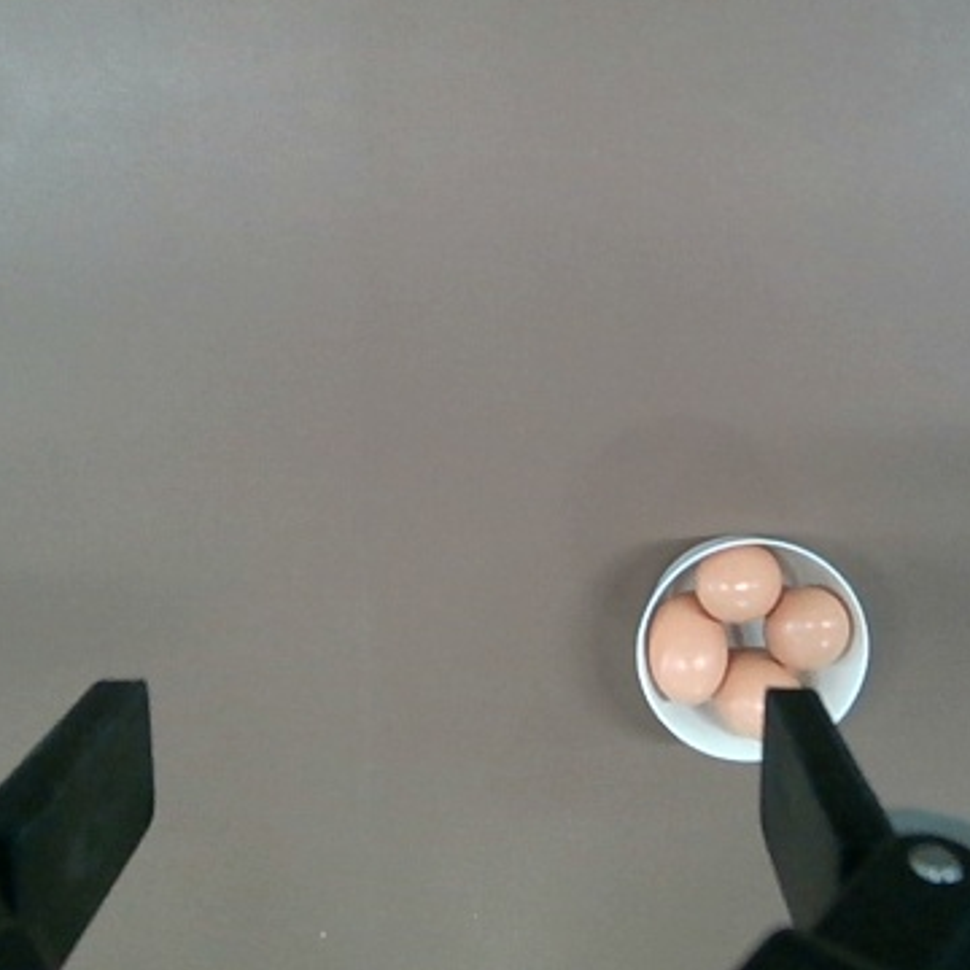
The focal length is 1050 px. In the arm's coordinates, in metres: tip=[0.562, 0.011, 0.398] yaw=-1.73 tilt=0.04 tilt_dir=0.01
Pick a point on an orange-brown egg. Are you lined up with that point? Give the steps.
Orange-brown egg: at (739, 701)
Spot straight below the gripper: (512, 382)
Error right in the image ≈ 0.113 m
Error up in the image ≈ -0.158 m
Image right, in the arm's axes = (cos(yaw), sin(yaw)) = (cos(-1.73), sin(-1.73)) = (-0.159, -0.987)
Image up, in the arm's axes = (-sin(yaw), cos(yaw)) = (0.987, -0.159)
Move = error right * image right + error up * image up = 0.113 * (-0.159, -0.987) + (-0.158) * (0.987, -0.159) = (-0.174, -0.086) m
New position = tip + move = (0.562, 0.011) + (-0.174, -0.086) = (0.388, -0.075) m
Length of the move = sqrt((-0.174)^2 + (-0.086)^2) = 0.194 m
Lined up (within 0.02 m)? 0.194 >= 0.02, so no
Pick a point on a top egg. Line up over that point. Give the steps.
Top egg: at (739, 580)
Spot straight below the gripper: (512, 382)
Error right in the image ≈ 0.114 m
Error up in the image ≈ -0.096 m
Image right, in the arm's axes = (cos(yaw), sin(yaw)) = (cos(-1.73), sin(-1.73)) = (-0.159, -0.987)
Image up, in the arm's axes = (-sin(yaw), cos(yaw)) = (0.987, -0.159)
Move = error right * image right + error up * image up = 0.114 * (-0.159, -0.987) + (-0.096) * (0.987, -0.159) = (-0.113, -0.097) m
New position = tip + move = (0.562, 0.011) + (-0.113, -0.097) = (0.449, -0.086) m
Length of the move = sqrt((-0.113)^2 + (-0.097)^2) = 0.149 m
Lined up before moving (within 0.02 m)? 0.149 >= 0.02, so no
